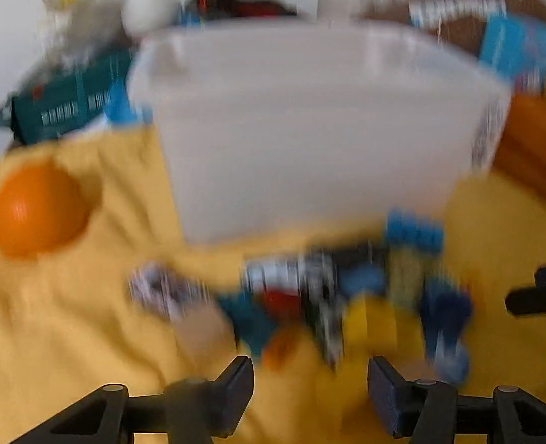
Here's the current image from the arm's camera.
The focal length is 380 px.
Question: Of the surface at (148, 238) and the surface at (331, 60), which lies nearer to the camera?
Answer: It looks like the surface at (148, 238) is nearer.

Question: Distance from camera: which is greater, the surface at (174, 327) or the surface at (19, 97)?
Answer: I think the surface at (19, 97).

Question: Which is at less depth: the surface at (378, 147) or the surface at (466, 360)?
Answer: The surface at (466, 360), I think.

